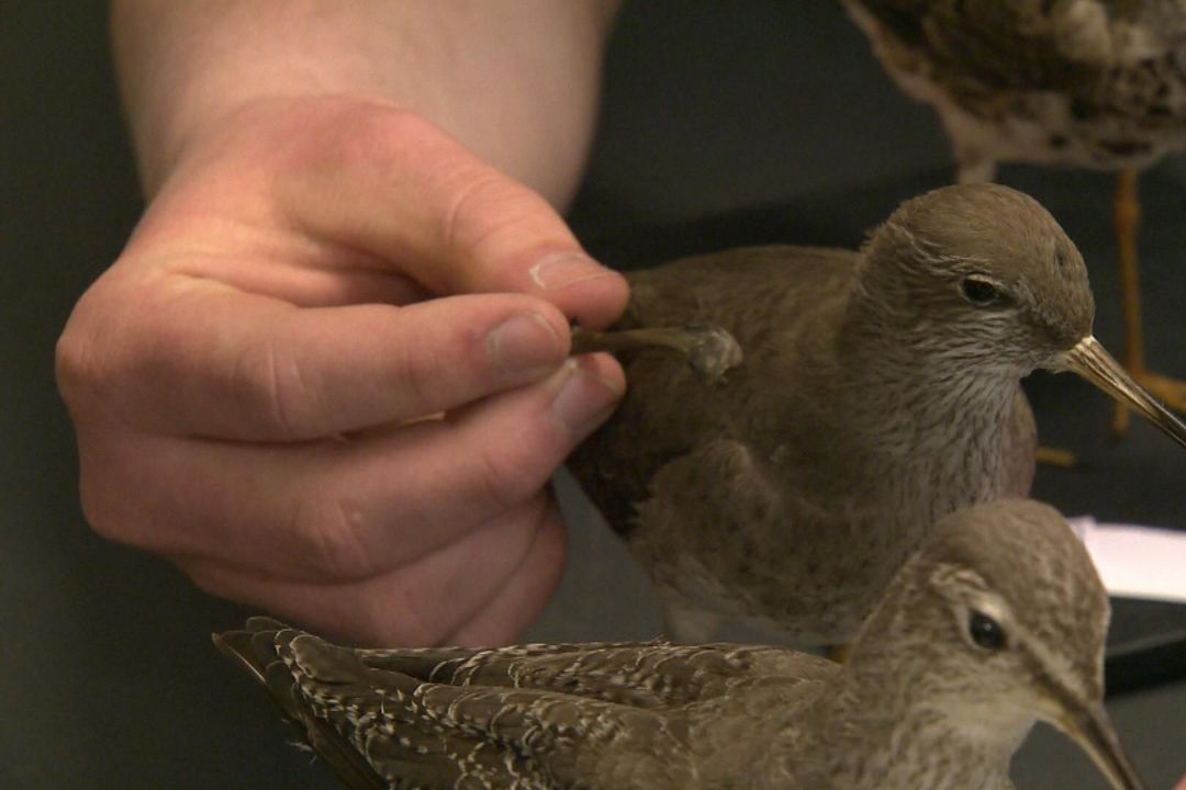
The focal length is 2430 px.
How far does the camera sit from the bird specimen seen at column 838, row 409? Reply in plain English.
40 cm.

